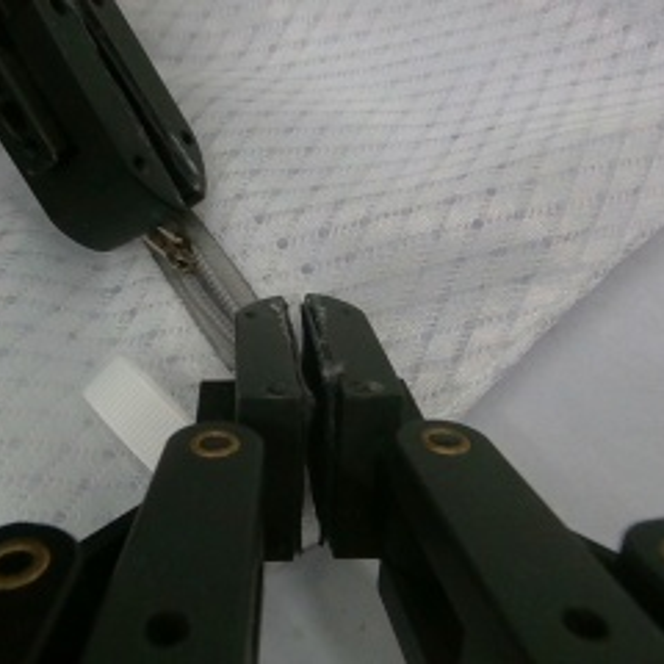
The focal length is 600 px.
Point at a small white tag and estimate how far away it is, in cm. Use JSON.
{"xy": [131, 405], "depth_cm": 9.8}
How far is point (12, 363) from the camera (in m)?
0.113
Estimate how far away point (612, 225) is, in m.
0.122
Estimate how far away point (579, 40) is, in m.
0.146
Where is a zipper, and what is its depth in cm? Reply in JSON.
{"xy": [200, 272], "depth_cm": 12.4}
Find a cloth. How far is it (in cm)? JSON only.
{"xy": [457, 145], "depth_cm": 13.7}
